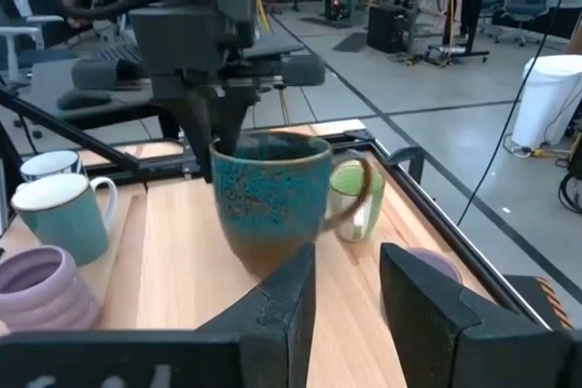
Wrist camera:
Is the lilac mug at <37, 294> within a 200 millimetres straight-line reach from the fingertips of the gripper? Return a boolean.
False

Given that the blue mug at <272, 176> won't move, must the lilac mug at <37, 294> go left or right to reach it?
Right.

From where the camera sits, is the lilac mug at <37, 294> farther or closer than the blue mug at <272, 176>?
Farther.

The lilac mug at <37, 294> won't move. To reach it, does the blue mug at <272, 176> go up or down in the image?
Down.

